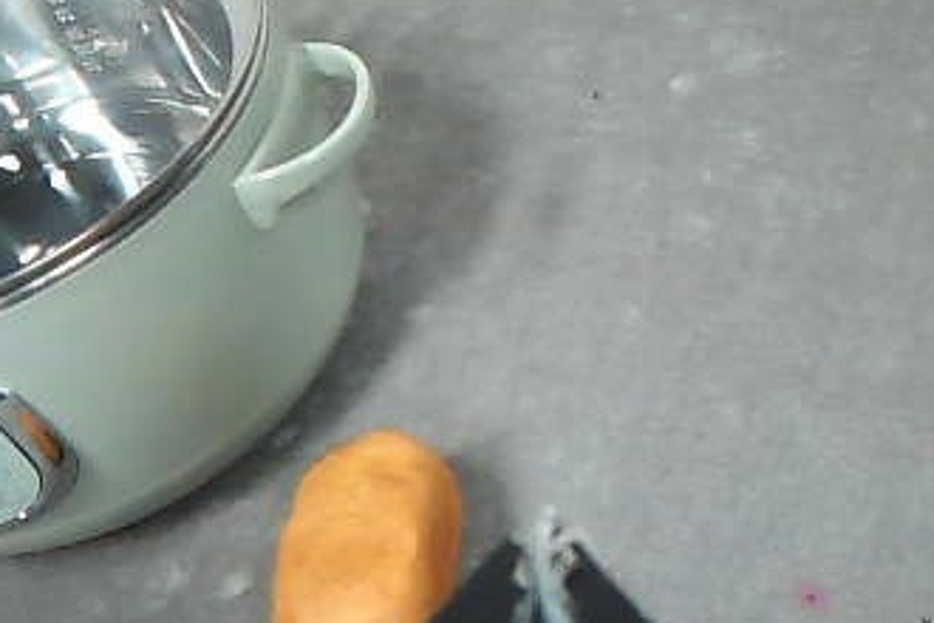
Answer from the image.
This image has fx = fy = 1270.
From the camera's view, if a tape measure were pulled out from the gripper to reach the orange-brown rounded potato, which way would it extend, left or right?
1. right
2. left
2
Would moving the gripper right in the camera's view bring it closer to the orange-brown rounded potato?
1. no
2. yes
1
